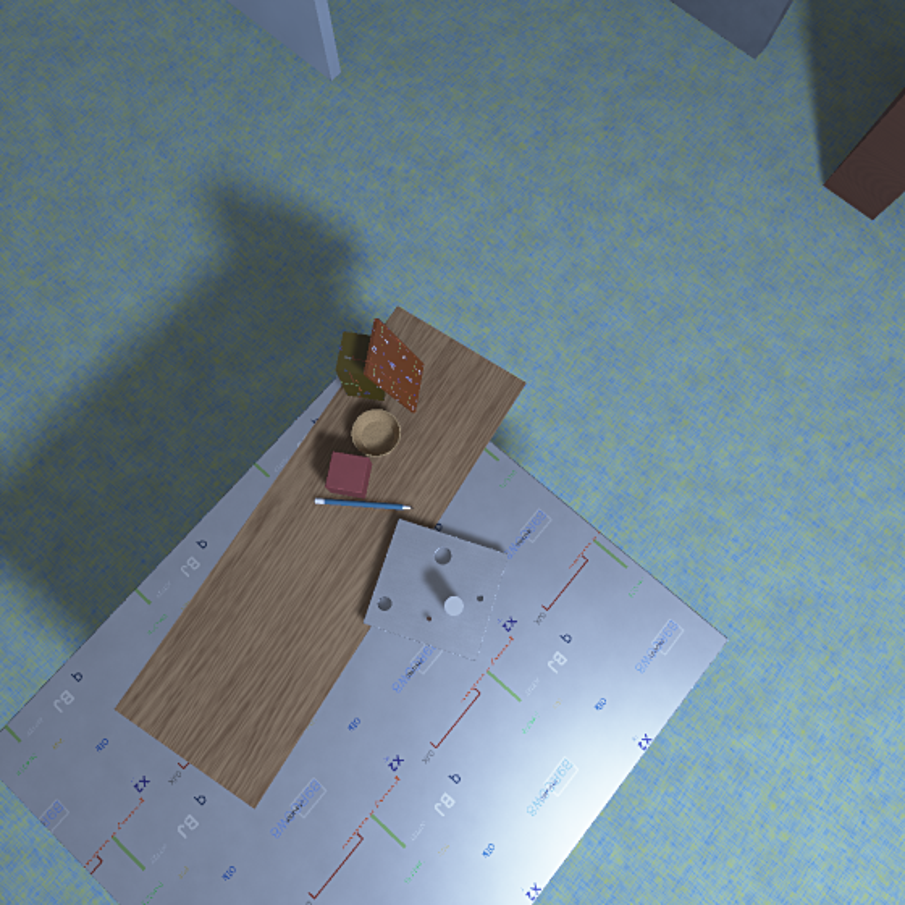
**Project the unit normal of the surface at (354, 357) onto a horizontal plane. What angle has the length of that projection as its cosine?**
90 degrees

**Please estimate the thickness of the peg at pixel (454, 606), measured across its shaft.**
1 in

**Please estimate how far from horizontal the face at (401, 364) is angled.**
69 degrees

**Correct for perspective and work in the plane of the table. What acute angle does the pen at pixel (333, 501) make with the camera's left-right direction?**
4 degrees

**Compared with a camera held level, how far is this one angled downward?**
77 degrees

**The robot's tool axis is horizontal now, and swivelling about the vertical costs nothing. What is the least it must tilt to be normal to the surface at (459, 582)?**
90 degrees

